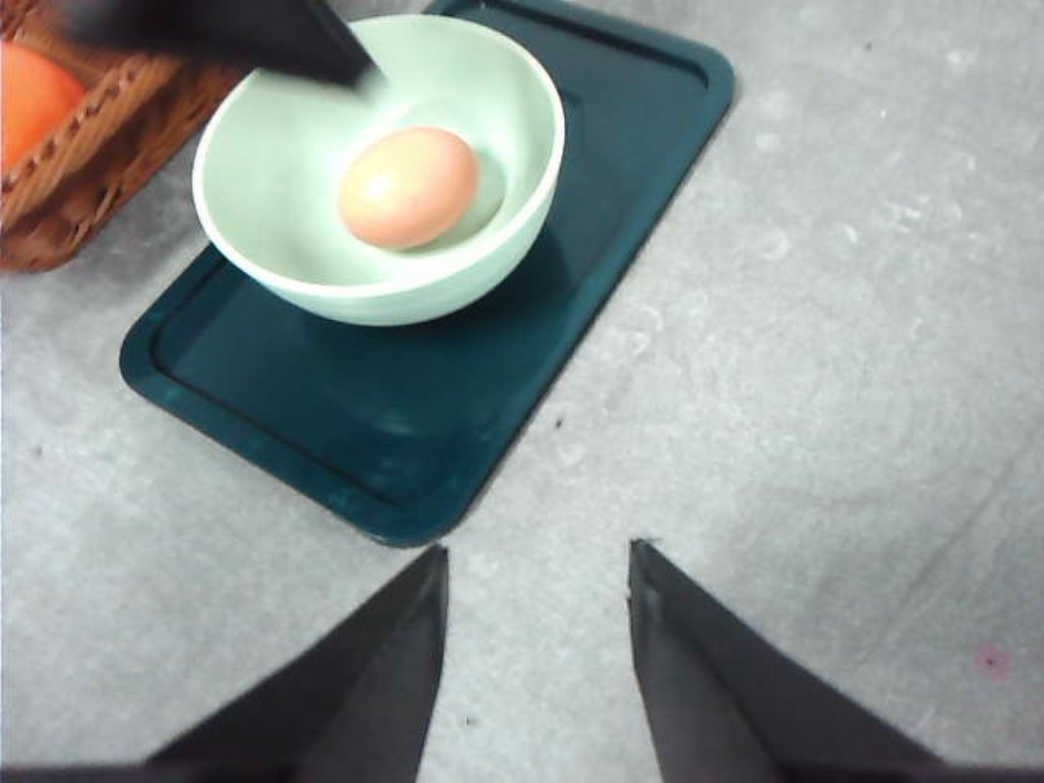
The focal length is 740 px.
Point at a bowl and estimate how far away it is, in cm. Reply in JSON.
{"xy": [281, 142], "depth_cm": 29.6}
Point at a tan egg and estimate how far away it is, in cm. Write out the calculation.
Pixel: (411, 186)
Opposite edges: (349, 227), (469, 148)
Apparent span = sqrt((469 - 349)^2 + (227 - 148)^2) = 144 px
Physical span ≈ 5.6 cm
Depth = focal length * physical span / apparent span = 740 * 5.6 / 144 = 28.8 cm
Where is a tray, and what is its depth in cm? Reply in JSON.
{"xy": [389, 424], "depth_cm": 28.0}
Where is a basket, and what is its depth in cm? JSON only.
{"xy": [147, 101], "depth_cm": 31.6}
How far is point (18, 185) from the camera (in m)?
0.261
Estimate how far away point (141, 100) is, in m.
0.294
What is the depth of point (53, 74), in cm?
29.6
